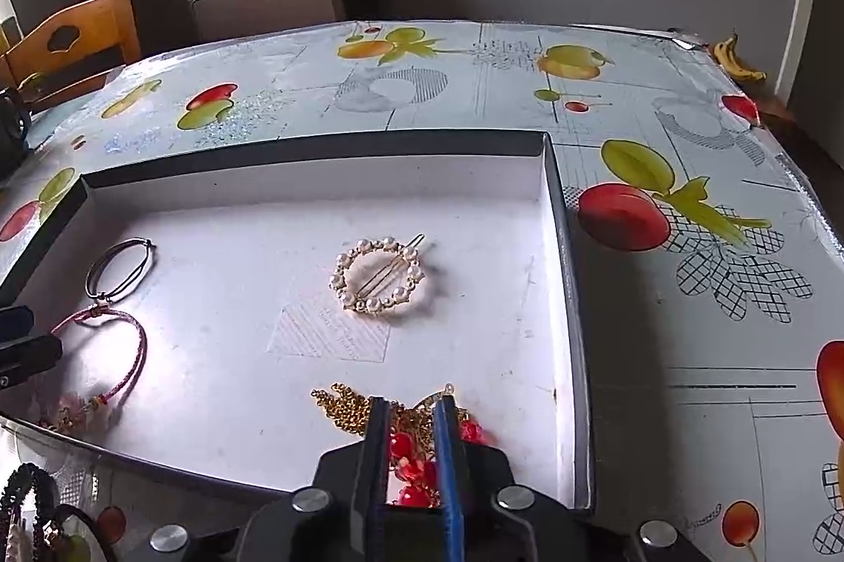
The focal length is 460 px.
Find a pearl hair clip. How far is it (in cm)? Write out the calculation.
Location: (380, 278)
Opposite edges: (331, 282), (424, 272)
Size in pixels = sqrt((424 - 331)^2 + (282 - 272)^2) = 94 px
True size ≈ 4.1 cm
Distance from the camera = focal length * true size / size in pixels = 460 * 4.1 / 94 = 20.1 cm
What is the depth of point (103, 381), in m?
0.185
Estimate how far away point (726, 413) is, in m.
0.144
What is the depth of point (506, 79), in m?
0.328
